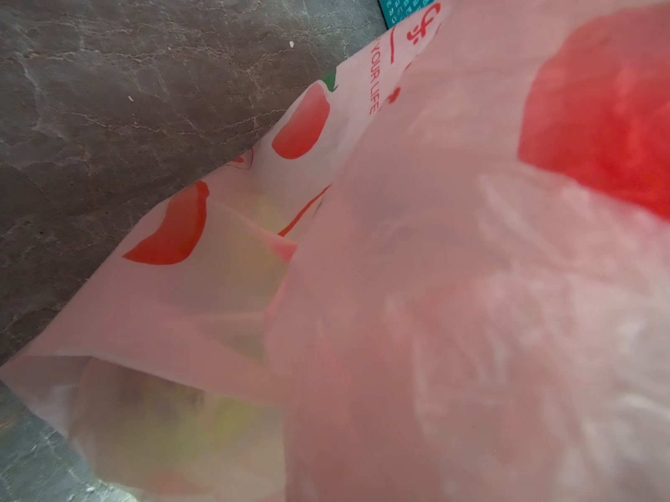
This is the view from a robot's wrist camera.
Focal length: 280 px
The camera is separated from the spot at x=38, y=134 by 18.1 centimetres.
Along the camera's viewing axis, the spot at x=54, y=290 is 17.3 centimetres out.
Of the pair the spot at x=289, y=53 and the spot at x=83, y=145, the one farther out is the spot at x=289, y=53.
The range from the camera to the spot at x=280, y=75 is 28.6 centimetres.
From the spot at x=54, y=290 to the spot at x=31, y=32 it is 14.9 centimetres.
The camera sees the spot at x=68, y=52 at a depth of 19.5 centimetres.
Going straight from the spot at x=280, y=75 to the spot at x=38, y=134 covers 18.9 centimetres.
